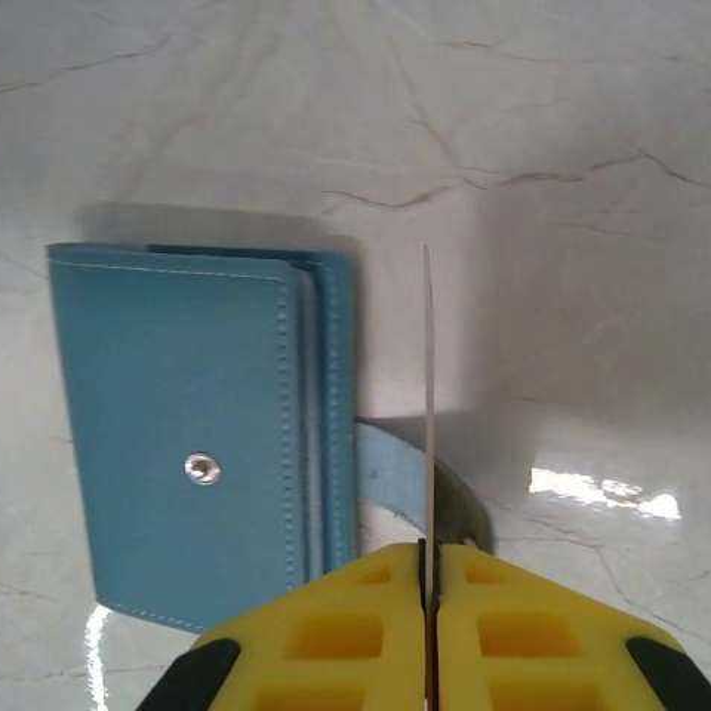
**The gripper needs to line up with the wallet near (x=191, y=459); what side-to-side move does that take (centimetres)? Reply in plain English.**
To line the gripper up with the wallet near (x=191, y=459), it needs to move 5.9 centimetres left.

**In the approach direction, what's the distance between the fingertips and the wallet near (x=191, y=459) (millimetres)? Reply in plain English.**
The fingertips would come level with the wallet near (x=191, y=459) after a forward move of 50 millimetres.

